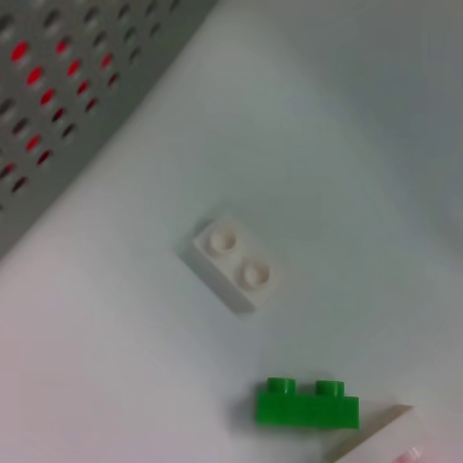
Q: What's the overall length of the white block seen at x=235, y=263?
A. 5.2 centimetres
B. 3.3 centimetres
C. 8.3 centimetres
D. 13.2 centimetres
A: B
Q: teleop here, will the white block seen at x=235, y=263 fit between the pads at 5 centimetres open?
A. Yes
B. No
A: A
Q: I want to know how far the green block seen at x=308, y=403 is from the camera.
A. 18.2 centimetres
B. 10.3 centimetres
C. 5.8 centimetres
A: A
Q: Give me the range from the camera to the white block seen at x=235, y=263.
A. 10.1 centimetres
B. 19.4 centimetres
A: B
